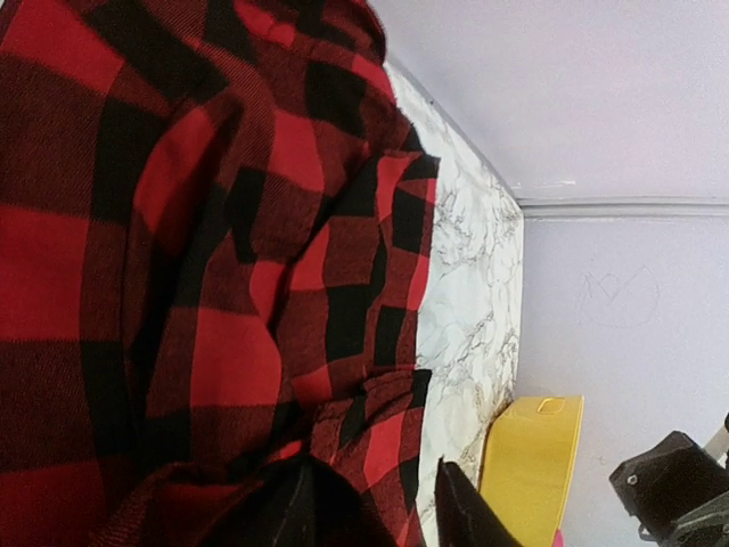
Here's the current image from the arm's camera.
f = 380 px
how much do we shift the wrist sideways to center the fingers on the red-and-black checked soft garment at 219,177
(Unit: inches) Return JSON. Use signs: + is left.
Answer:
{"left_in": 1.8}
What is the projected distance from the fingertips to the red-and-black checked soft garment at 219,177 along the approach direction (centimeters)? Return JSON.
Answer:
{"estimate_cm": 4.3}
